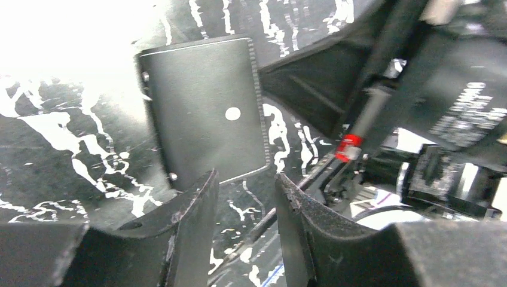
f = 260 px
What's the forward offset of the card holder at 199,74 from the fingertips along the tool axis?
Close to 7.2cm.

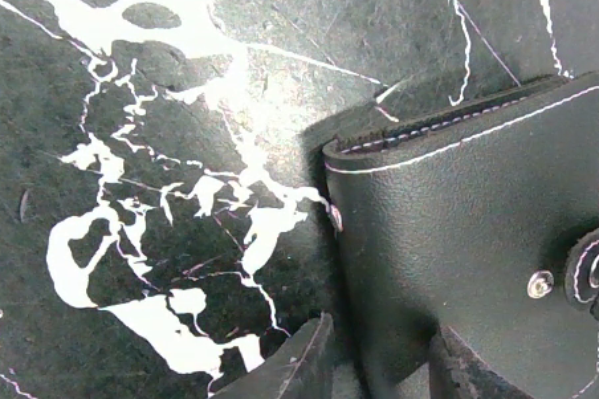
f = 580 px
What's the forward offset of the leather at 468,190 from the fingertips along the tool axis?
Close to 1.6cm.

